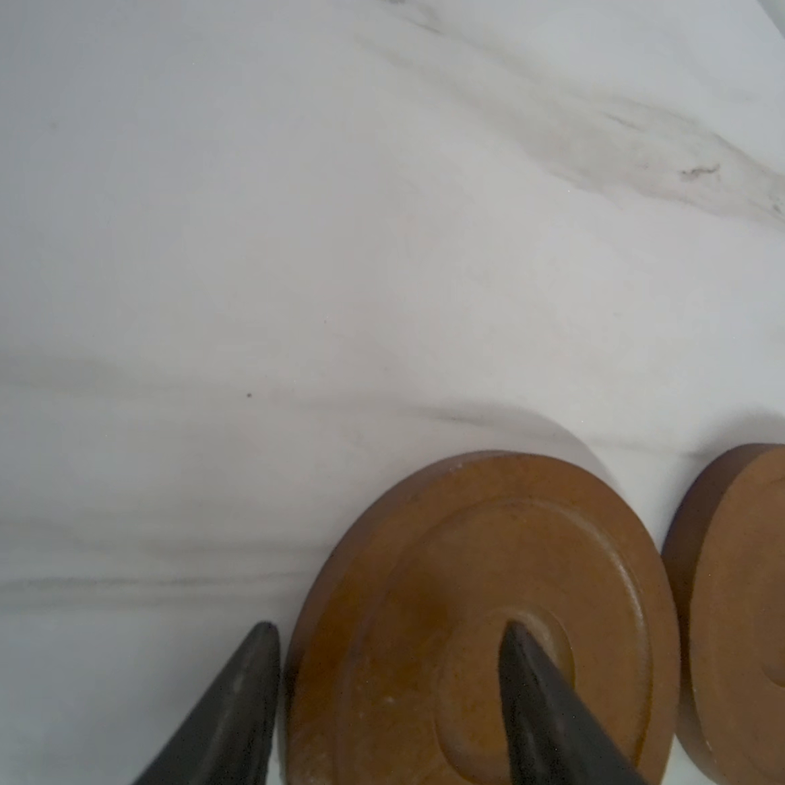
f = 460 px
TCP correction for the end disc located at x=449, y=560:
Right by 1.5 cm; up by 0.8 cm
the end disc distance along gripper axis:
1.7 cm
